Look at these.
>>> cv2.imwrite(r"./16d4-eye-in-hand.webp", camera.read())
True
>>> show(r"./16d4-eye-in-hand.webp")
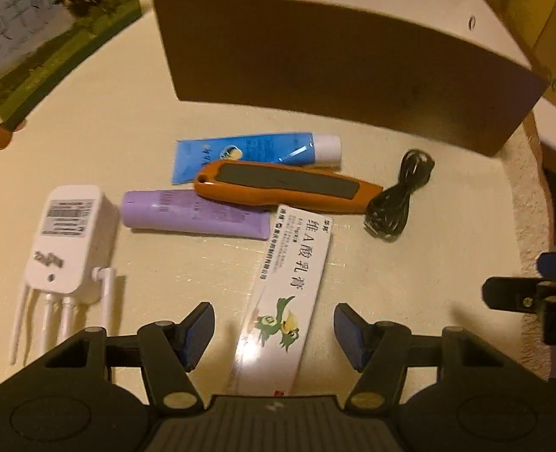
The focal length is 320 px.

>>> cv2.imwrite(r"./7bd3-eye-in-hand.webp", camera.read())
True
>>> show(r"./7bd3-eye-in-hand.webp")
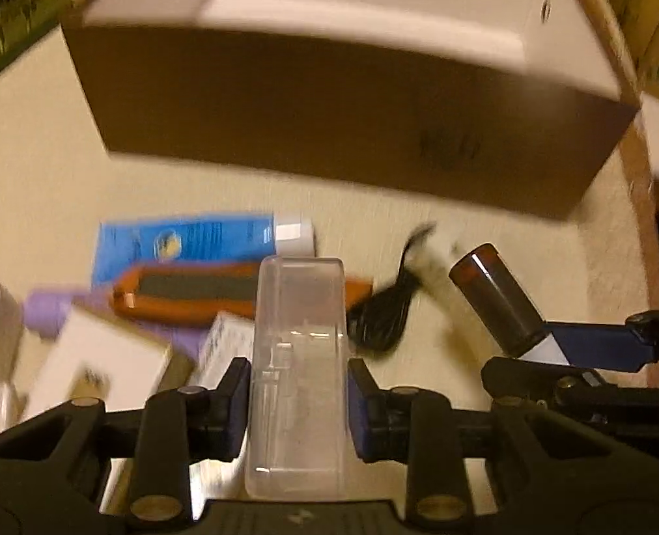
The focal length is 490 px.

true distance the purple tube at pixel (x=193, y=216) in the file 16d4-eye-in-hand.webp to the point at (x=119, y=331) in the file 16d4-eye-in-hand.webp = 0.10 m.
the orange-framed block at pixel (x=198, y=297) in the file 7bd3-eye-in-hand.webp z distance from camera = 0.25 m.
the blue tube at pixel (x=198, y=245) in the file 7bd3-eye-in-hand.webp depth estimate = 0.28 m.
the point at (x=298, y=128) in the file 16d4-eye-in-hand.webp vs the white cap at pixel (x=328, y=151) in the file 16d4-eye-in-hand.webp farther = The point at (x=298, y=128) in the file 16d4-eye-in-hand.webp.
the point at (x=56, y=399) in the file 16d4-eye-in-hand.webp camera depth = 0.05 m.
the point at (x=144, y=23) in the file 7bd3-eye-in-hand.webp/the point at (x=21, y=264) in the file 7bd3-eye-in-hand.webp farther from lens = The point at (x=21, y=264) in the file 7bd3-eye-in-hand.webp.
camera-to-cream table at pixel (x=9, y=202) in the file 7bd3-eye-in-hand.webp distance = 0.30 m.
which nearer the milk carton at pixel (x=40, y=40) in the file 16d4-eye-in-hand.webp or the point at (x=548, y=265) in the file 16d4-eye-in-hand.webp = The point at (x=548, y=265) in the file 16d4-eye-in-hand.webp.
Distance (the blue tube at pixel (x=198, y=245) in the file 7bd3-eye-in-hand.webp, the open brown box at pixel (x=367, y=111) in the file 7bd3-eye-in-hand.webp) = 0.13 m.
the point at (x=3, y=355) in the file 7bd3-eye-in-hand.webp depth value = 0.23 m.
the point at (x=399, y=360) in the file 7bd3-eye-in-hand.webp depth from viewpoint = 0.27 m.
